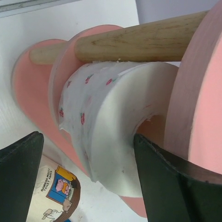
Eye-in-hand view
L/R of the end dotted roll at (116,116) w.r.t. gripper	right
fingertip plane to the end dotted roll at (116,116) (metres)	0.006
